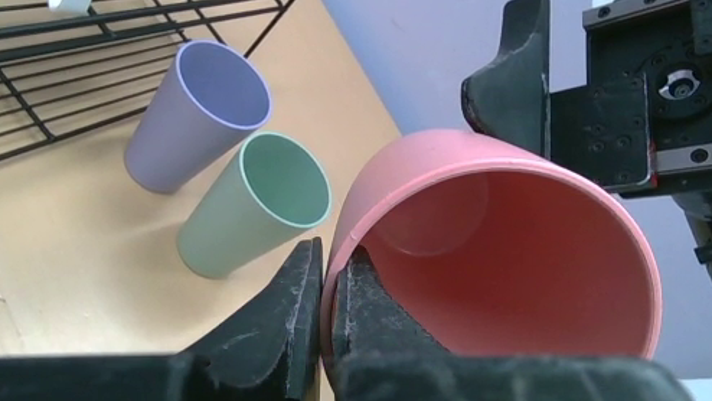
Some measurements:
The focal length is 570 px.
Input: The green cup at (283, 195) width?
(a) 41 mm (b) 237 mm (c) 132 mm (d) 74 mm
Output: d
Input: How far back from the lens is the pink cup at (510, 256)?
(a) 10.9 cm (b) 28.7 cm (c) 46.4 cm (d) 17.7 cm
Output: d
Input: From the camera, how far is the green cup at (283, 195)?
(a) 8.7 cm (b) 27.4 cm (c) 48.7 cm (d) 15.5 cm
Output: c
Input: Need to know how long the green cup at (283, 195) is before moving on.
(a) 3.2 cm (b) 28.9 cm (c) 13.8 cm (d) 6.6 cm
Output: c
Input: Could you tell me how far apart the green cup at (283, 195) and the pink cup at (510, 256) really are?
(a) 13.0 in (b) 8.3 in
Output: a
